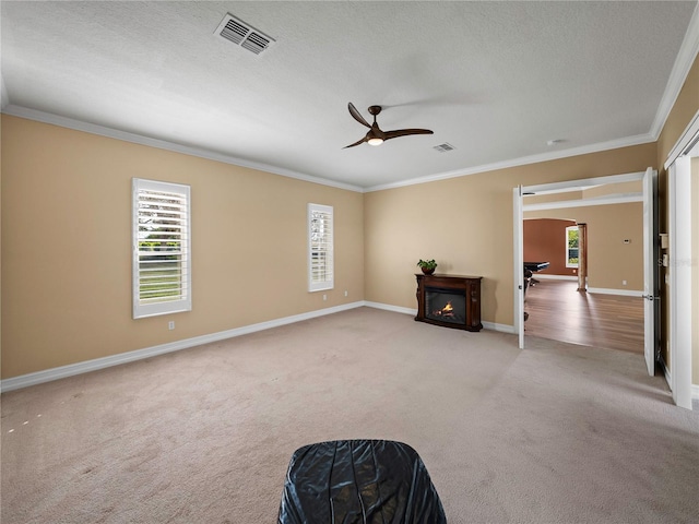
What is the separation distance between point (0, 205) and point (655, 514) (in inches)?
226

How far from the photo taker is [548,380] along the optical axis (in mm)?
3307

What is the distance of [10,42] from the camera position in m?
2.18

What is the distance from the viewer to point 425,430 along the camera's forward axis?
7.93ft

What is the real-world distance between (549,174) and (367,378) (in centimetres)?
425

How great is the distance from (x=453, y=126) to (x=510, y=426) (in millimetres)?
3253

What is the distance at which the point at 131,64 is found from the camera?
96.9 inches

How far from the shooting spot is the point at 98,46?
2244mm

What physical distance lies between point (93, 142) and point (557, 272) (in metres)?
14.9

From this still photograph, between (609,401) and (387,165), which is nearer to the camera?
(609,401)

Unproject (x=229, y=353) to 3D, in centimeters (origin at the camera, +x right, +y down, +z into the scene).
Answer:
(-166, 127, 420)

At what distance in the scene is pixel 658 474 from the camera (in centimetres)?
192

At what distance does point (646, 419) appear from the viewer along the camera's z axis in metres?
2.54

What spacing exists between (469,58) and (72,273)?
464 centimetres

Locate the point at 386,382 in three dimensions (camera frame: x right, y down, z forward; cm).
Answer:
(40, 130, 327)

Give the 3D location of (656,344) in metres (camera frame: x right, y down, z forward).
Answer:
(3.63, 0.97, 3.57)

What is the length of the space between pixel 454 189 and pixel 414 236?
1.25m

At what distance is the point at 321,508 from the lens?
122cm

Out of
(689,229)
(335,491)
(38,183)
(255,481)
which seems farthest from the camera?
(38,183)

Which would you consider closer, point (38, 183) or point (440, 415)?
point (440, 415)

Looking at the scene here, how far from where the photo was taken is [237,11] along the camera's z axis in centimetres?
192

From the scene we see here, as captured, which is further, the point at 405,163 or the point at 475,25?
the point at 405,163

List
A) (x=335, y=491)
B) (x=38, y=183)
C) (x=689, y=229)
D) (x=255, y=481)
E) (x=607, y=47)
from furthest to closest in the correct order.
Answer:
1. (x=38, y=183)
2. (x=689, y=229)
3. (x=607, y=47)
4. (x=255, y=481)
5. (x=335, y=491)
